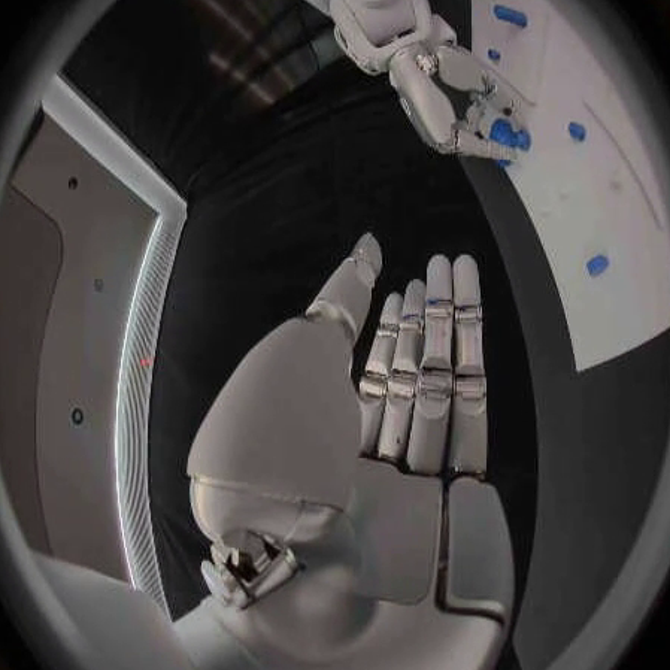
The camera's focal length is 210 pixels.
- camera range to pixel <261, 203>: 0.943 m.
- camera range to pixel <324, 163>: 0.875 m.
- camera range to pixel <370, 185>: 0.748 m.
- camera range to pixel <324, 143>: 0.922 m.
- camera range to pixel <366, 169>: 0.781 m.
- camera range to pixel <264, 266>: 0.811 m.
